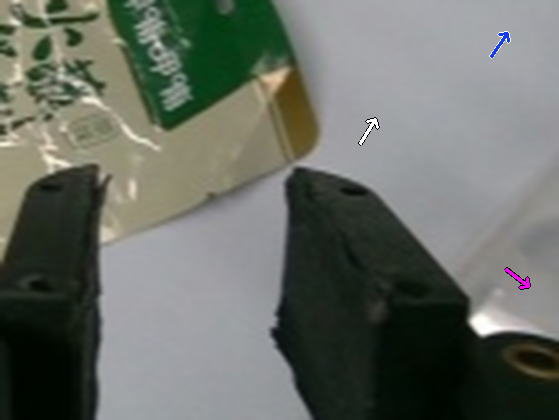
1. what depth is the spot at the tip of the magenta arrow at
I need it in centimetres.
about 23.6 centimetres
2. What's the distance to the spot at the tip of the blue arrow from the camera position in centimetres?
about 25.9 centimetres
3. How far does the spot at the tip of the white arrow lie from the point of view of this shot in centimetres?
about 24.8 centimetres
